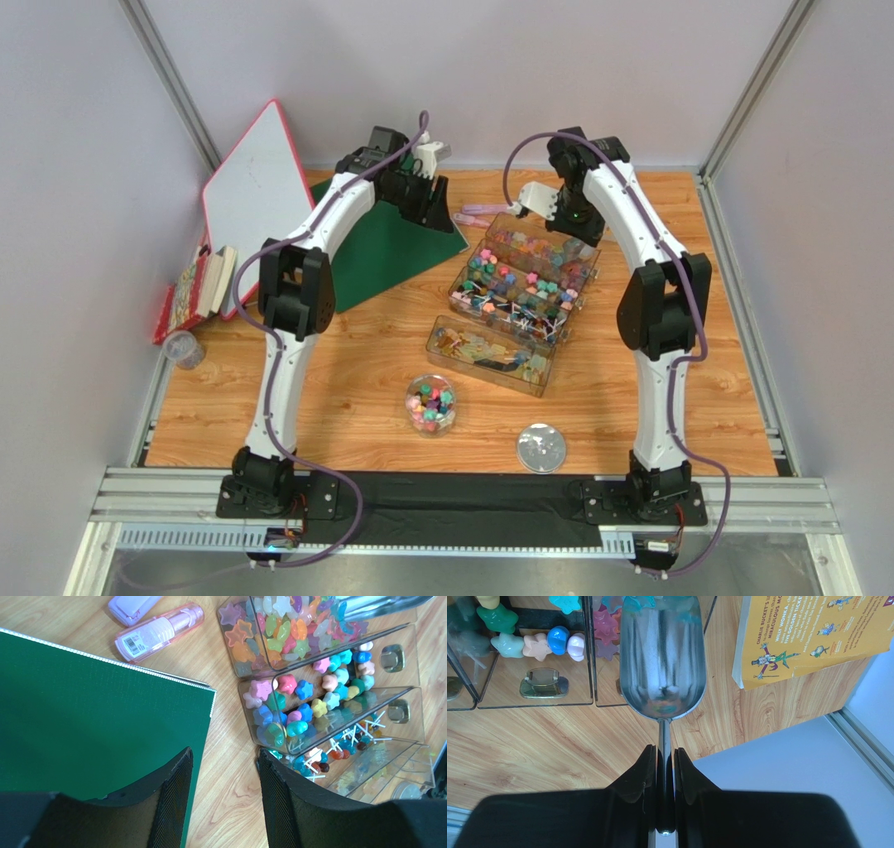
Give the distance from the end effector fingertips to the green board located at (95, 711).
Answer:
Looks like 104 mm.
